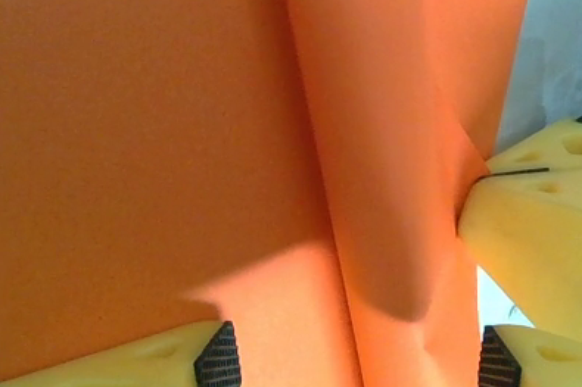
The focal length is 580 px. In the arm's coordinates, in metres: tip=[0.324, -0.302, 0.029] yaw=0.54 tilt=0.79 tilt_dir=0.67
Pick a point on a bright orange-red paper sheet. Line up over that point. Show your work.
Bright orange-red paper sheet: pixel (249, 12)
Going straight down, the gripper lands at: (297, 308)
Offset right in the picture ≈ -0.006 m
Offset up in the picture ≈ 0.054 m
Picture right, in the arm's axes = (cos(yaw), sin(yaw)) = (cos(0.54), sin(0.54)) = (0.858, 0.514)
Picture up, in the arm's axes = (-sin(yaw), cos(yaw)) = (-0.514, 0.858)
Move = offset right * picture right + offset up * picture up = -0.006 * (0.858, 0.514) + 0.054 * (-0.514, 0.858) = (-0.033, 0.043) m
Goal = tip + move = (0.324, -0.302) + (-0.033, 0.043) = (0.291, -0.259) m
Length of the move = sqrt((-0.033)^2 + 0.043^2) = 0.054 m
Lined up before moving (within 0.02 m)? 0.054 >= 0.02, so no
